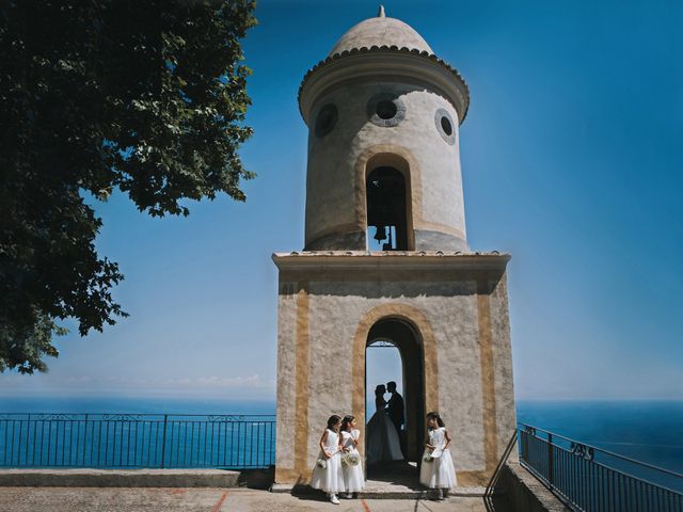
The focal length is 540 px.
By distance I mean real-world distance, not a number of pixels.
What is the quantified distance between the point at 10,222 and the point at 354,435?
20.7 feet

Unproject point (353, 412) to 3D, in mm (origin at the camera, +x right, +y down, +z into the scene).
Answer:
(224, 2856, 9891)

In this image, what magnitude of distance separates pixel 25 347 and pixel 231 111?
9.50 meters

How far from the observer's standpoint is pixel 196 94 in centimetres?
877

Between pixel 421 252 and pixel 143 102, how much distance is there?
18.0 ft

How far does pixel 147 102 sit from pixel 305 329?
15.7 feet

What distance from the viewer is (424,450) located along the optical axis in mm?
9930

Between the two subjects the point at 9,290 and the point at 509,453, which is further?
the point at 509,453

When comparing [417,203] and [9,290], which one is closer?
[9,290]

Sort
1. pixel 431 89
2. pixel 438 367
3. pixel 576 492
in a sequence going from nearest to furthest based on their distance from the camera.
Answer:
pixel 576 492 < pixel 438 367 < pixel 431 89

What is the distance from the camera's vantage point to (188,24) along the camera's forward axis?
26.8 ft

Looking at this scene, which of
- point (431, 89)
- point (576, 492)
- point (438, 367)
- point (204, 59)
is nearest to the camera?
point (576, 492)

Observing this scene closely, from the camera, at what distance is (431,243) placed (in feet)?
35.8

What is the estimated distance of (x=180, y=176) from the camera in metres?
8.59

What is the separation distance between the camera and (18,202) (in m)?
6.93

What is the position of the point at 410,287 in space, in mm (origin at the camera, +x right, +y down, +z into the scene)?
(1316, 602, 10352)

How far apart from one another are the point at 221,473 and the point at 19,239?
18.2 feet

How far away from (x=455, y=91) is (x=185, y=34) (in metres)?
6.55

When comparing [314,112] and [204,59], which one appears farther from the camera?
[314,112]

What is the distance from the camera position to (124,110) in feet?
24.9

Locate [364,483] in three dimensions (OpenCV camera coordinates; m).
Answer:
(0.41, 4.03, 9.59)

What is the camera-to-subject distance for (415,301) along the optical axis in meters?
10.3

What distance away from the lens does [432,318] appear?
10.2m
